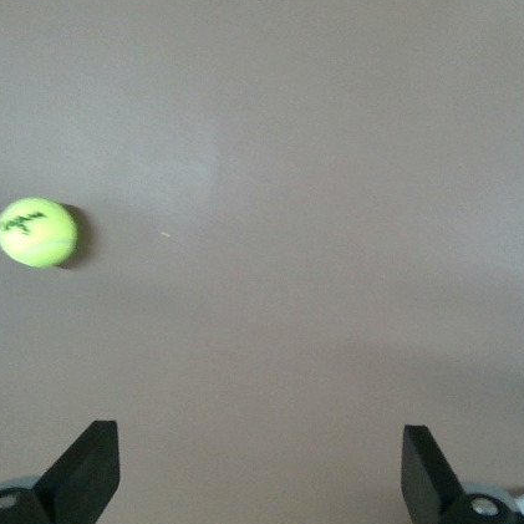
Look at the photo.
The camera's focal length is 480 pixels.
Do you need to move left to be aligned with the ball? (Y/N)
Y
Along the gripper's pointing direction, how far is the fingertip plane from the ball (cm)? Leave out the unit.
29.9
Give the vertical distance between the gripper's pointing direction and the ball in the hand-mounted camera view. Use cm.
up 7.2
